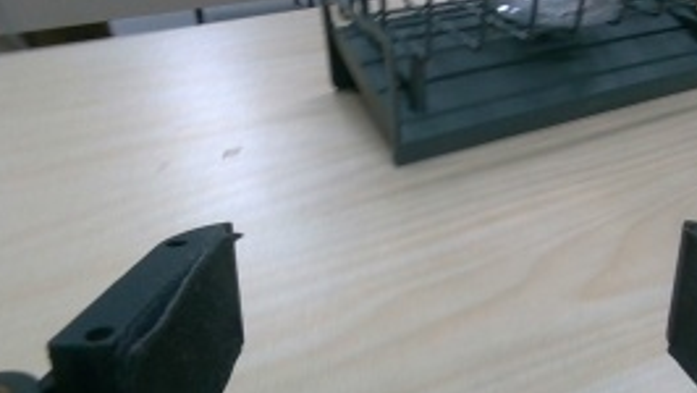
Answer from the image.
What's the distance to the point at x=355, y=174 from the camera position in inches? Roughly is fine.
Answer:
11 inches
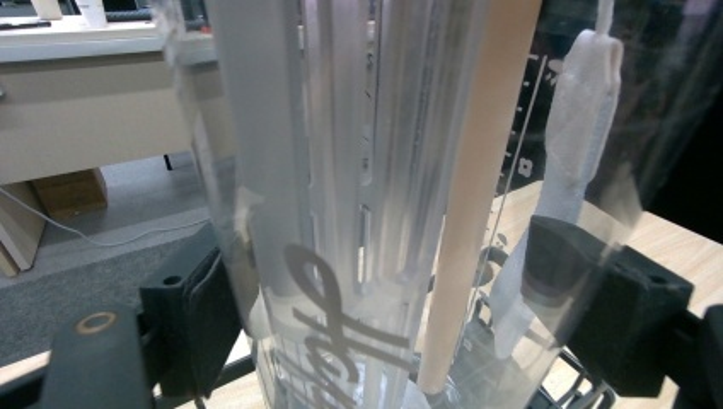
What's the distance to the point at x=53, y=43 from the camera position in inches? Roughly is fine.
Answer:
42 inches
